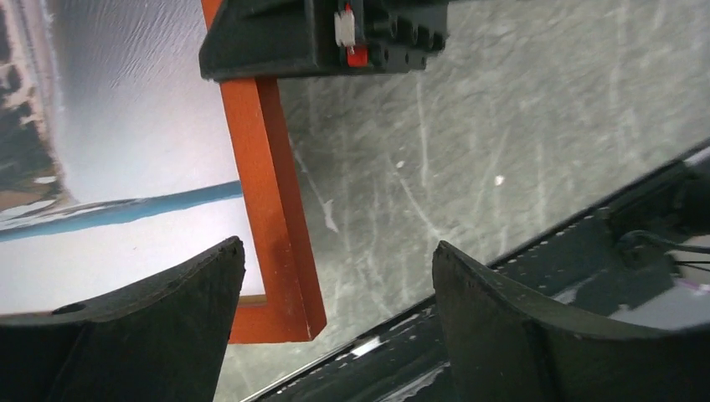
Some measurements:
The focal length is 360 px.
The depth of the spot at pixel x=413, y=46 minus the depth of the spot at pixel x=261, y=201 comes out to -1.5 in.
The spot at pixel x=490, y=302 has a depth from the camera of 3.4 in.
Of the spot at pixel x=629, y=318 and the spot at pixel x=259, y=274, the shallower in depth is the spot at pixel x=259, y=274.
